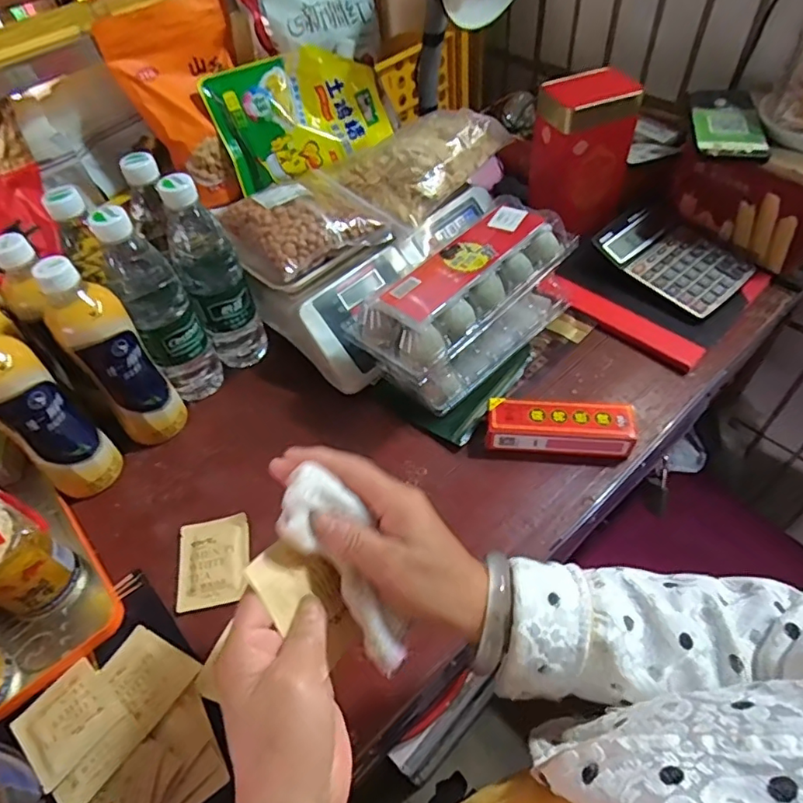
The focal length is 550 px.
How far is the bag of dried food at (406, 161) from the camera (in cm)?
62.5
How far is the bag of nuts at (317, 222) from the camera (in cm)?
58.1
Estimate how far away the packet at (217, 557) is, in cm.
48.3
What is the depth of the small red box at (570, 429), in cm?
52.2
